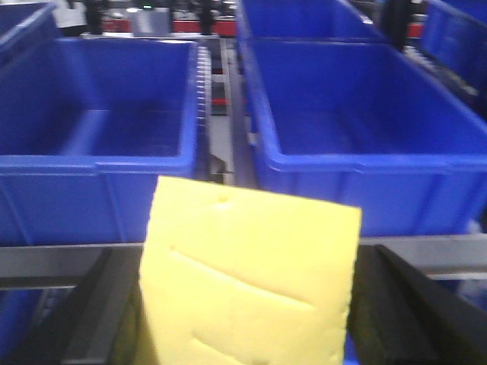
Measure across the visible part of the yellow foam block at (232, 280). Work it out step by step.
Real size ≈ 5.2 cm
Opposite edges: (141, 269), (350, 295)
Size in pixels = sqrt((350 - 141)^2 + (295 - 269)^2) = 211 px
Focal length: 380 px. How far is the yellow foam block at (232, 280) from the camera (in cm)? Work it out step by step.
Distance from the camera = focal length * real size / size in pixels = 380 * 5.2 / 211 = 9.4 cm
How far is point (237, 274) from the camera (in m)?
0.089
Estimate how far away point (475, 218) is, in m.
0.592
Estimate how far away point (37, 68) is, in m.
0.783
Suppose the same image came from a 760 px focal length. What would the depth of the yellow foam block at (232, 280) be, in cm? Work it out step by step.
Distance from the camera = focal length * real size / size in pixels = 760 * 5.2 / 211 = 18.7 cm
